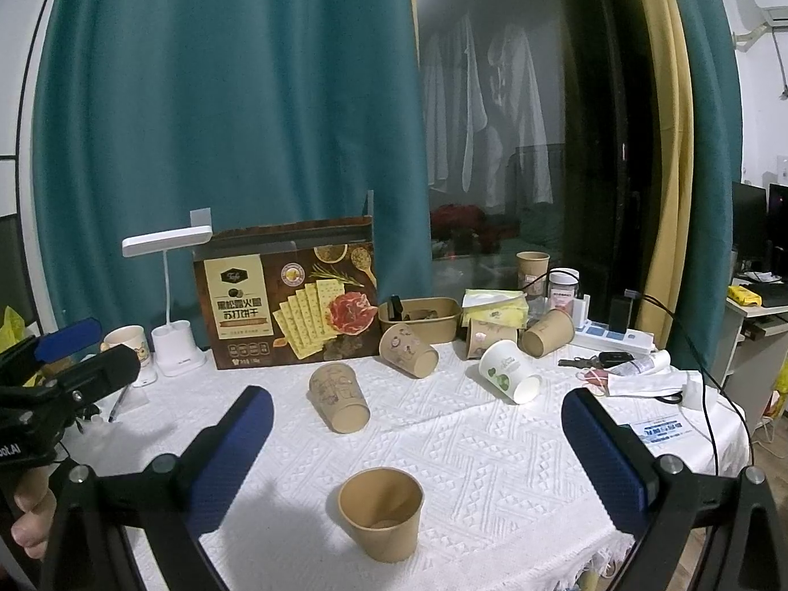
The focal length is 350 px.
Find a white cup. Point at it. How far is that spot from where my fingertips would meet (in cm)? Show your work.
Where the fingertips would meet: pixel (418, 383), depth ~ 12.9 cm
White cup: pixel (509, 371), depth ~ 47.8 cm
Ahead = object depth - fingertip depth = 47.8 - 12.9 = 34.9 cm
Right of the fingertips ~ 13.3 cm
Down from the fingertips ~ 8.4 cm
Total distance = sqrt(ahead**2 + right**2 + down**2) = sqrt(34.9**2 + 13.3**2 + 8.4**2) = 38.3 cm
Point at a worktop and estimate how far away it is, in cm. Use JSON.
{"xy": [502, 453], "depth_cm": 38.9}
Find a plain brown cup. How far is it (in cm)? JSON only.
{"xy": [380, 511], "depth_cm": 29.3}
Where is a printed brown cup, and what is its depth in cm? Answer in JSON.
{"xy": [339, 397], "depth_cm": 43.4}
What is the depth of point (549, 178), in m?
1.35
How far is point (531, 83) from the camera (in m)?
1.28
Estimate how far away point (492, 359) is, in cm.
50.8
